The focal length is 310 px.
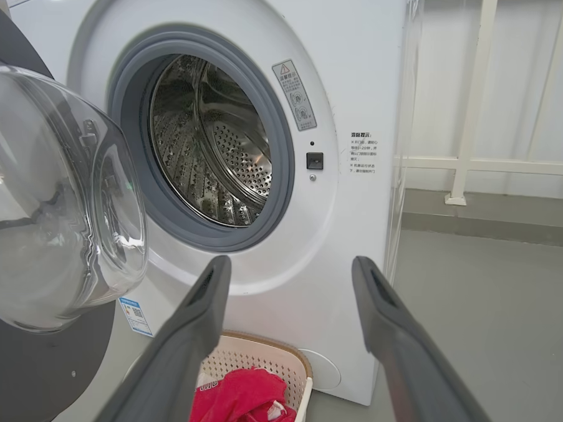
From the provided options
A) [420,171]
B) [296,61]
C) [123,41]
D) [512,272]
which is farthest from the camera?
[420,171]

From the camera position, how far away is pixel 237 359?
22.64 inches

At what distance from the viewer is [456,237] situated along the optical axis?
3.723ft

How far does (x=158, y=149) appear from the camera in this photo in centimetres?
61.3

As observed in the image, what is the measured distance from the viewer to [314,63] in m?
0.350

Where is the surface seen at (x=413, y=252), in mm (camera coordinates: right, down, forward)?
(462, 148, 1058)

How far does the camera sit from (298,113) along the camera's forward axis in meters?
0.395

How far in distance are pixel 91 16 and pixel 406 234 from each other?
110.5 centimetres

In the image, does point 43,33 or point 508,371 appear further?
point 508,371

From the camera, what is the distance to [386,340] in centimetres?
7.6

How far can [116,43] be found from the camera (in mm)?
464

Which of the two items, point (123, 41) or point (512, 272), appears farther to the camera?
point (512, 272)

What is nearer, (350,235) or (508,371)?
(350,235)

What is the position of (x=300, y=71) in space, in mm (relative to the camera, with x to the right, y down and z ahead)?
(22, -163, 374)

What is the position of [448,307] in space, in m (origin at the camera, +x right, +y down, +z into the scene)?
(0.453, 0.262, 0.801)

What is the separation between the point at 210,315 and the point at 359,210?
0.330 meters

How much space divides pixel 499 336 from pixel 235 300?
63.6 cm

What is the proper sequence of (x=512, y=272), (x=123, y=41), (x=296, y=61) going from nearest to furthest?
(x=296, y=61) < (x=123, y=41) < (x=512, y=272)

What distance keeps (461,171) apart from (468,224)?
0.694ft

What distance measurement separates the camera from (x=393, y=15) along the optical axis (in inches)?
12.02

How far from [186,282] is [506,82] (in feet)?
4.136

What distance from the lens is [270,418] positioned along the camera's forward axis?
0.461 metres

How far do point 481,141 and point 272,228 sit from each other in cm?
110.1
